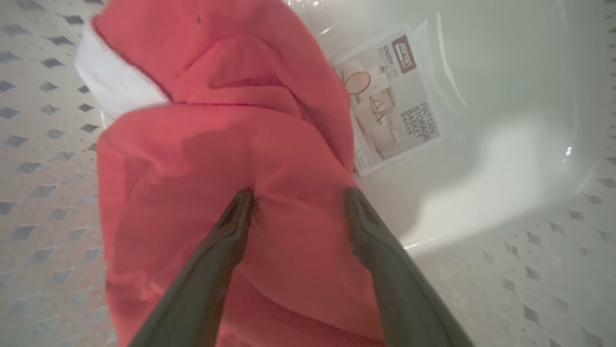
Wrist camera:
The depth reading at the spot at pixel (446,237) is 157 millimetres.
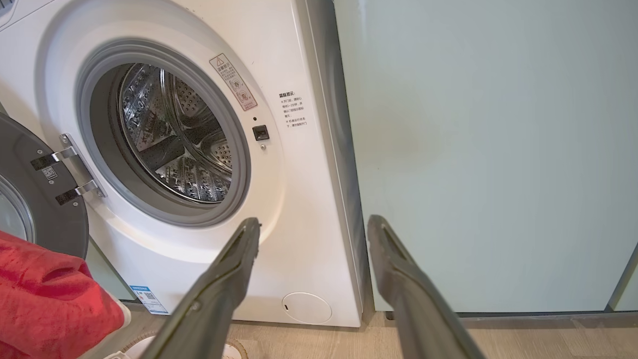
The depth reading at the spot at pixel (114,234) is 581 millimetres.
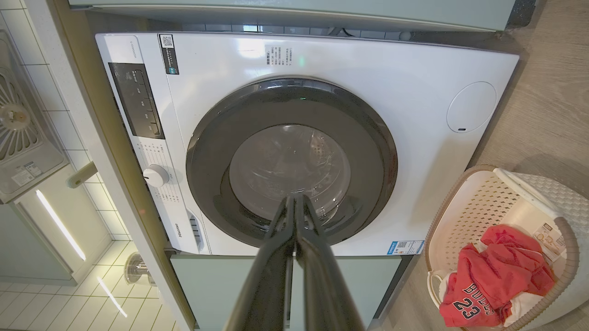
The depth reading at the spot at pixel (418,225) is 693 millimetres.
